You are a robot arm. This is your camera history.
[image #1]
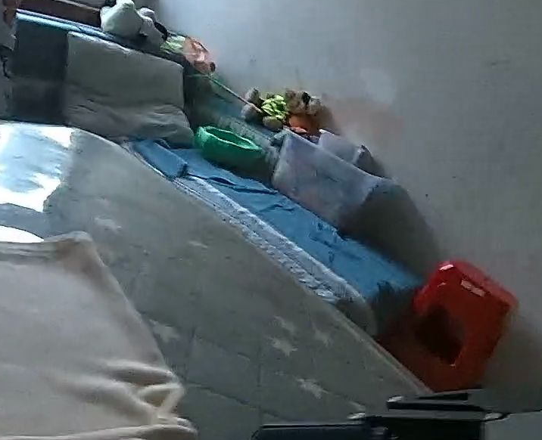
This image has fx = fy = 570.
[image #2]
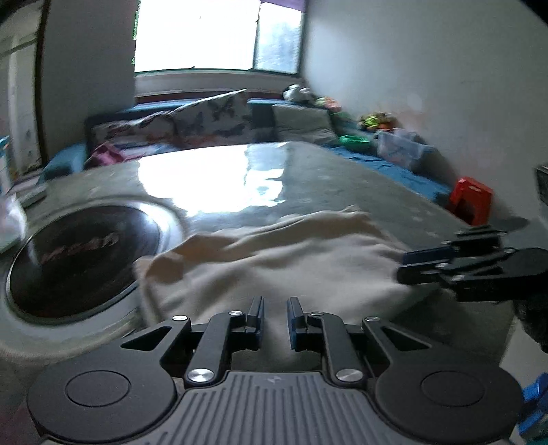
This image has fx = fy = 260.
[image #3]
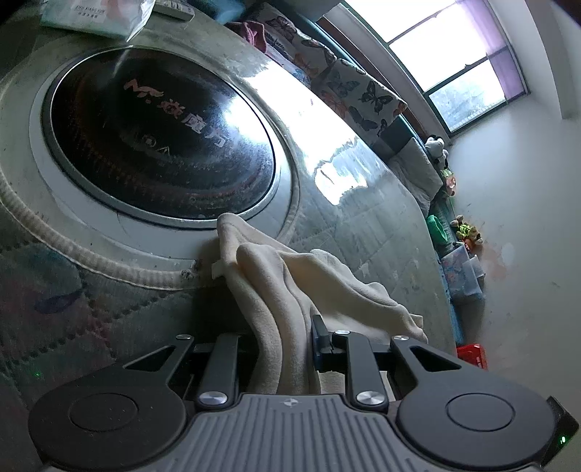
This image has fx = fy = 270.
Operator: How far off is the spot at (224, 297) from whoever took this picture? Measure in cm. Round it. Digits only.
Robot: 16
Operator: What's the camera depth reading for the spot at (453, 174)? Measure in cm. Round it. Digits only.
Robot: 230
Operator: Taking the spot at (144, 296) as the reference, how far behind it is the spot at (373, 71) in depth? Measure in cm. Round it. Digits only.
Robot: 167
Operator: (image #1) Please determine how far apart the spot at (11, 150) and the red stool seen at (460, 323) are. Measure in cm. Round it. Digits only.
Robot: 154
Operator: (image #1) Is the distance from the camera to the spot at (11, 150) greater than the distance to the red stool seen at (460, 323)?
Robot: no
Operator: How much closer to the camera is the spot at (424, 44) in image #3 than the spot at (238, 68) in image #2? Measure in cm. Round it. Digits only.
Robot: 61
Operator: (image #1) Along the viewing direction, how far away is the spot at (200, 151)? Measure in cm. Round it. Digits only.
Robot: 228
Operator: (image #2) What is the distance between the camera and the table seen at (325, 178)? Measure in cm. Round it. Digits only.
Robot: 48
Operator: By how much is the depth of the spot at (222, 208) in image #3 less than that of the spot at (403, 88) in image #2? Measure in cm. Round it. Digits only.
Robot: 156
